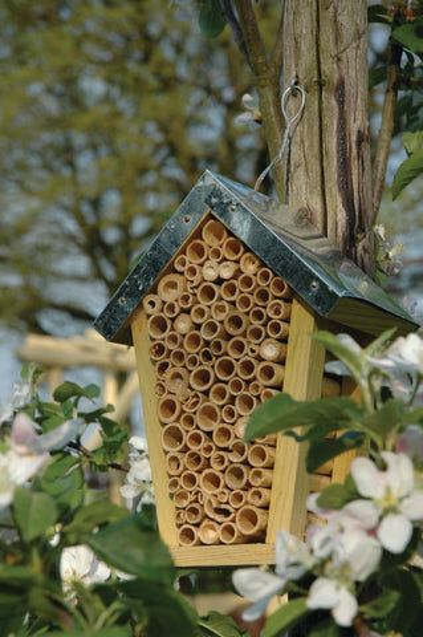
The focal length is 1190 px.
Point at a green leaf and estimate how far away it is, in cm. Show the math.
Location: (301, 416)
Endpoints: (248, 421), (360, 410)
Size in the image = √((360 − 248)² + (421 − 410)²) = 113 px
Physical size ≈ 6.0 cm
Depth = focal length × physical size / size in the image = 1190 × 6.0 / 113 = 63.2 cm
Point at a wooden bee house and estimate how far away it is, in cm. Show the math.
Location: (235, 362)
Endpoints: (216, 564), (251, 190)
Size in the image = √((251 − 216)² + (564 − 190)²) = 376 px
Physical size ≈ 25.1 cm
Depth = focal length × physical size / size in the image = 1190 × 25.1 / 376 = 79.4 cm
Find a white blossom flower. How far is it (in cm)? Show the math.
Location: (81, 567)
Endpoints: (60, 562), (109, 573)
Size in the image = √((109 − 60)² + (573 − 562)²) = 50 px
Physical size ≈ 3.6 cm
Depth = focal length × physical size / size in the image = 1190 × 3.6 / 50 = 85.7 cm
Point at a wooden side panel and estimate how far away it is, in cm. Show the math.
Location: (288, 449)
Endpoints: (272, 542), (306, 305)
Size in the image = √((306 − 272)² + (542 − 305)²) = 239 px
Physical size ≈ 15.4 cm
Depth = focal length × physical size / size in the image = 1190 × 15.4 / 239 = 76.7 cm
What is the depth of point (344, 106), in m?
0.85
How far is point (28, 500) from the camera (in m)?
0.61
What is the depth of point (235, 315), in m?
0.79
